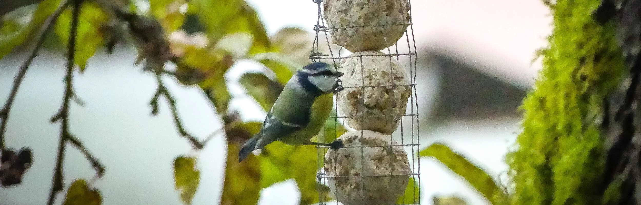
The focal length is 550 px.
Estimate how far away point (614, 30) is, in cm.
39.1
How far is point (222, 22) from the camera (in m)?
0.486
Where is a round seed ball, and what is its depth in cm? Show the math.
Pixel: (375, 92)
Edges: (368, 51), (378, 131)
Apparent span = sqrt((378 - 368)**2 + (131 - 51)**2) = 81 px
Actual span ~ 6.0 cm
Distance = focal length * actual span / apparent span = 550 * 6.0 / 81 = 40.7 cm
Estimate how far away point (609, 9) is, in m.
0.393
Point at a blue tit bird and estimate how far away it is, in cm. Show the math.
Pixel: (299, 109)
Edges: (241, 161), (336, 71)
Apparent span = sqrt((336 - 241)**2 + (161 - 71)**2) = 131 px
Actual span ~ 10.8 cm
Distance = focal length * actual span / apparent span = 550 * 10.8 / 131 = 45.3 cm
